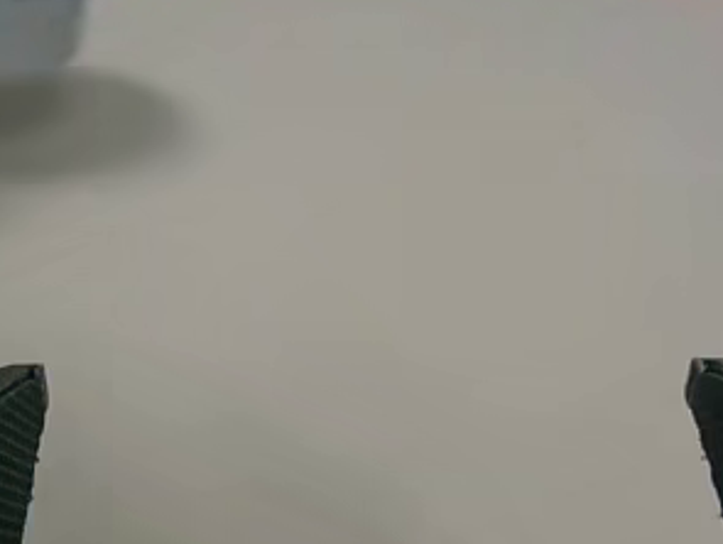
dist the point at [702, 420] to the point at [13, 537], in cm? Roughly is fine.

Looks like 7 cm.

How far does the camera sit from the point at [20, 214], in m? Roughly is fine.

It's roughly 0.28 m from the lens.

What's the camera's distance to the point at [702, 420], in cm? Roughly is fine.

10 cm or so.

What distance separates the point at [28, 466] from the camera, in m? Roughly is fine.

Depth: 0.09 m.

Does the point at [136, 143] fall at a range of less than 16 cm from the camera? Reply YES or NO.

NO

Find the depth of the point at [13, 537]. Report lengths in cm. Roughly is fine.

9 cm, roughly.

